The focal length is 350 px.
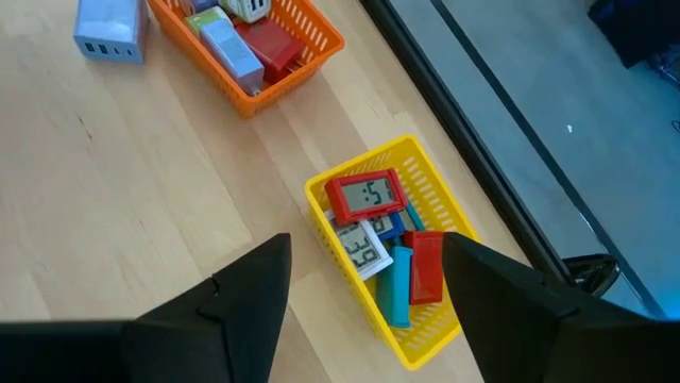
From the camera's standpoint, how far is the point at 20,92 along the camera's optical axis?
10.48 inches

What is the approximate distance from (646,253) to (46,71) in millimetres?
2277

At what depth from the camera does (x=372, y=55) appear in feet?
1.280

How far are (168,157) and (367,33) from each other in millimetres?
259

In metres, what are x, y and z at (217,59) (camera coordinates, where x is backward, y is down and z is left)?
(-0.283, -0.108, 0.100)

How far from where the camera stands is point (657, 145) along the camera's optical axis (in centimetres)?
197.7

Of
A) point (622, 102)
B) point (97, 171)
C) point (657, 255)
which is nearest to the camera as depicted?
point (97, 171)

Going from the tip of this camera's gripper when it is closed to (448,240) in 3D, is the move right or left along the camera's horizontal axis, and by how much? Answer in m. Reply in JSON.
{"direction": "right", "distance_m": 0.022}

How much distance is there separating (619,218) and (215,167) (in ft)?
6.764

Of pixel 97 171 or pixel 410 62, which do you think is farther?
pixel 410 62

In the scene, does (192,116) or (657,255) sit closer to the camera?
(192,116)

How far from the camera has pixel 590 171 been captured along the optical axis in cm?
173.3

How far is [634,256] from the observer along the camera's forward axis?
5.394 feet

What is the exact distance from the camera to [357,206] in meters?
0.267

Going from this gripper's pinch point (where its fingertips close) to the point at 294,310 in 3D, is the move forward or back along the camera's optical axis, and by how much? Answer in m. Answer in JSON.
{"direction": "forward", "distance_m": 0.170}

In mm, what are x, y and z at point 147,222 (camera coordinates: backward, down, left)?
(-265, 26, 148)

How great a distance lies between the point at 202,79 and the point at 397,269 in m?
0.243

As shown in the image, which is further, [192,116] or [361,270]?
[192,116]

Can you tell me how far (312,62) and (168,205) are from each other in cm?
16.7

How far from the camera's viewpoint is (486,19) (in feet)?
6.118

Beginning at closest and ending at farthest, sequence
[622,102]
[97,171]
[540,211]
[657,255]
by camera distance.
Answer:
[97,171]
[540,211]
[657,255]
[622,102]

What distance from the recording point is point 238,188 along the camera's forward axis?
0.296m

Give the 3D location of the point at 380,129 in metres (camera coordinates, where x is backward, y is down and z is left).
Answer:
(-0.362, -0.063, -0.045)

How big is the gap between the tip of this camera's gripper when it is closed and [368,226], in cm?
17.3

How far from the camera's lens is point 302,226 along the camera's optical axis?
303mm

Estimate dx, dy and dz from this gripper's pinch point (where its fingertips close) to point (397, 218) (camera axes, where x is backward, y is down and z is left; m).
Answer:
(-0.186, 0.006, -0.040)

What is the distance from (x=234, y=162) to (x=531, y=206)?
156.4 cm
